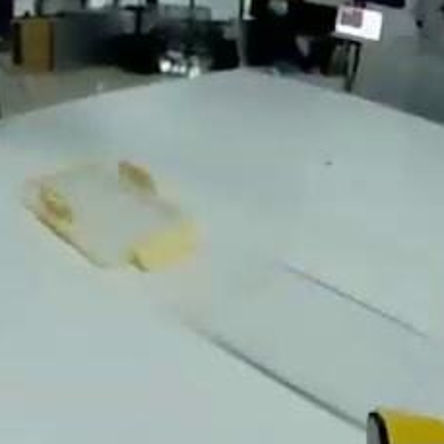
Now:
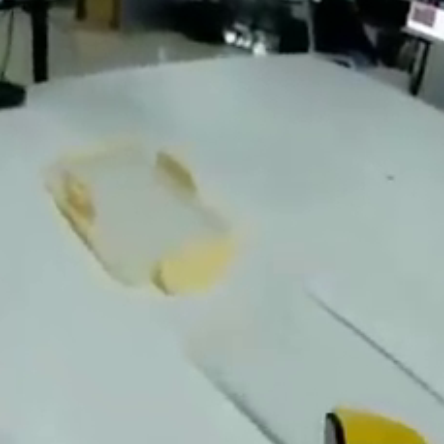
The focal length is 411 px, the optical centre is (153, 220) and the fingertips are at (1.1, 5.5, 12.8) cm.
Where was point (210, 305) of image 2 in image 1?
[183, 277]
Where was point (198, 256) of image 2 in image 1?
[165, 241]
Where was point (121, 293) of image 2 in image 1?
[101, 276]
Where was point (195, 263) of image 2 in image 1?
[163, 247]
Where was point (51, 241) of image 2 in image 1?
[30, 244]
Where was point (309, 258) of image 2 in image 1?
[267, 233]
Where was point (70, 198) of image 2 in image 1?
[48, 205]
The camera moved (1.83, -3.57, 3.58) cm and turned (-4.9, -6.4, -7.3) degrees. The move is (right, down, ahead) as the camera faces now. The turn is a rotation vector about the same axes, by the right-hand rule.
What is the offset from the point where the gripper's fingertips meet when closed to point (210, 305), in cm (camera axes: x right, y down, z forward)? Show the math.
In image 1: (183, 277)
Lens distortion: small
Without the rotation = (183, 277) rotated by (4.9, 6.4, 7.3) degrees = (224, 248)
Disparity in y = 248 − 305 = -57 px
Pixels from centre = 248 − 220 = 28 px
Depth = (focal length × move down − pixels from centre × move ahead) / disparity = (411 × (-3.57) − 28 × 3.58) / (-57) = (-1467.27 − 100.24) / (-57) = -1567.51 / (-57) = 27.5 cm
Right of the camera = (x − centre x) × depth / focal length = (210 − 153) × 27.5 / 411 = 3.8 cm
Down from the camera = (y − centre y) × depth / focal length = (305 − 220) × 27.5 / 411 = 5.7 cm
Offset = (right, down, depth) − fingertips = (3.8, 5.7, 27.5) − (1.1, 5.5, 12.8) = (2.7, 0.2, 14.7) cm
If I closed now, would that point be between the fingertips? no
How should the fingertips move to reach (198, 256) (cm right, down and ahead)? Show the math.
In image 1: (165, 241)
Lens distortion: small
Without the rotation = (165, 241) rotated by (4.9, 6.4, 7.3) degrees = (211, 210)
Disparity in y = 210 − 256 = -46 px
Pixels from centre = 210 − 220 = -10 px
Depth = (focal length × move down − pixels from centre × move ahead) / disparity = (411 × (-3.57) − (-10) × 3.58) / (-46) = (-1467.27 − (-35.8)) / (-46) = -1431.47 / (-46) = 31.1 cm
Right of the camera = (x − centre x) × depth / focal length = (198 − 153) × 31.1 / 411 = 3.4 cm
Down from the camera = (y − centre y) × depth / focal length = (256 − 220) × 31.1 / 411 = 2.7 cm
Offset = (right, down, depth) − fingertips = (3.4, 2.7, 31.1) − (1.1, 5.5, 12.8) = (2.3, -2.8, 18.3) cm
If I closed now, would that point be between the fingertips? no
